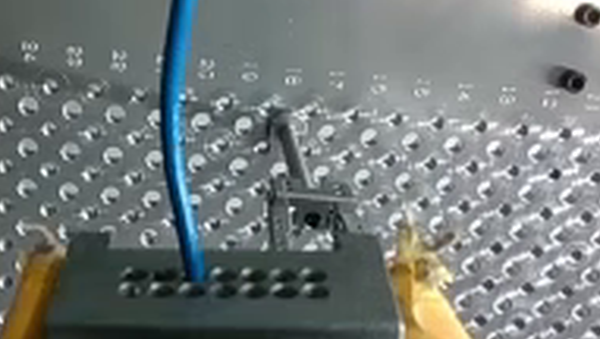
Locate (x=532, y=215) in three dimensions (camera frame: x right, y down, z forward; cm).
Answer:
(11.3, 2.3, 46.9)

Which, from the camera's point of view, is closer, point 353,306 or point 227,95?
point 353,306

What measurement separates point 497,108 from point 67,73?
0.655 feet

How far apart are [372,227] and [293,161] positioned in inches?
3.56

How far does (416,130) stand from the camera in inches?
17.71

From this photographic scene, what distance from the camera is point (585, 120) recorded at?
0.457 metres

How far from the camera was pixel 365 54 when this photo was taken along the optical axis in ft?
1.431

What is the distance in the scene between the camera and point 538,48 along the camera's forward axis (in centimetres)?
44.3

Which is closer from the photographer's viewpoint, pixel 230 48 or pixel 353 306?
pixel 353 306

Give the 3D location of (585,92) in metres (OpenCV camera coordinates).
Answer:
(0.131, -0.035, 0.452)

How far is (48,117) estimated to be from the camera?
0.430 m

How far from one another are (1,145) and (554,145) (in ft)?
0.855

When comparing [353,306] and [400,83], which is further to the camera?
[400,83]

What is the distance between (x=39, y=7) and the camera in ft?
1.362

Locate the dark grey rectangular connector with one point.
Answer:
(218,315)

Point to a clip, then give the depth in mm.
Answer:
(306,218), 337 mm

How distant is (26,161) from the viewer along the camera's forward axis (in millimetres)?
435

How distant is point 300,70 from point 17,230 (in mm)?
156

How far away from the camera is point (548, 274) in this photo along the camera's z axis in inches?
18.98
